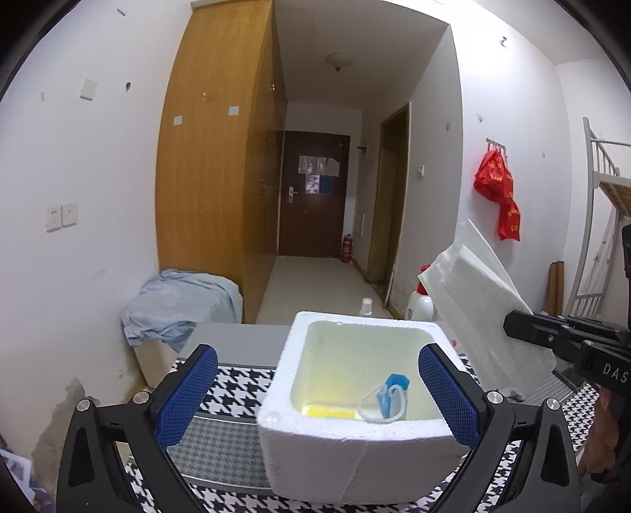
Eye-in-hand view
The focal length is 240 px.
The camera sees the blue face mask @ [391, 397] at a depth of 19.0 centimeters.
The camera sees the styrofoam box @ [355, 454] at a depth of 13.3 centimeters.
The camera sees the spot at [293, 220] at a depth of 383.0 centimeters.
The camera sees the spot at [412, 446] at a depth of 12.8 centimeters.
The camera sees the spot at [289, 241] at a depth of 393.0 centimeters.
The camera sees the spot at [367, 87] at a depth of 239.1 centimeters.
